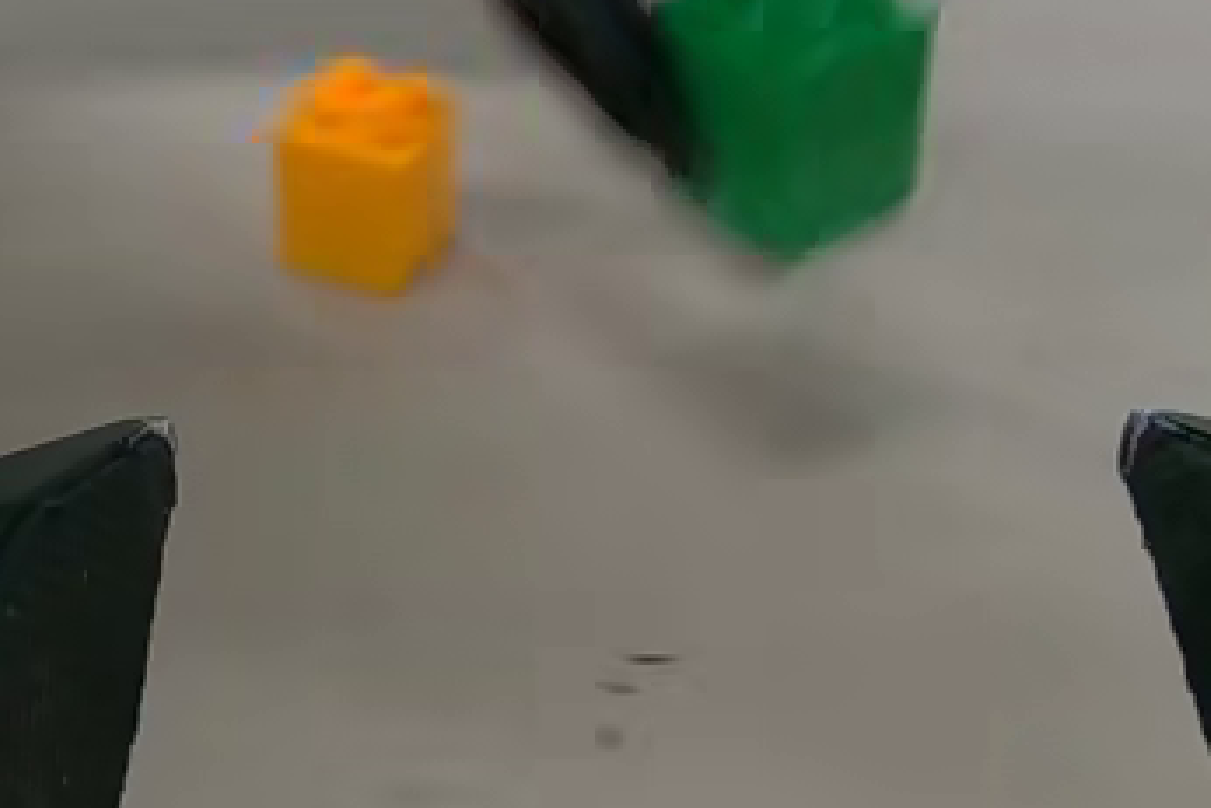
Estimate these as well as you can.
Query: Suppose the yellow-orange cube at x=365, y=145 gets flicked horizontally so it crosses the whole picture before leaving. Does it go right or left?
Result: right
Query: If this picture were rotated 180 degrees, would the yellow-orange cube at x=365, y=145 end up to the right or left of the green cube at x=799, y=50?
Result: right
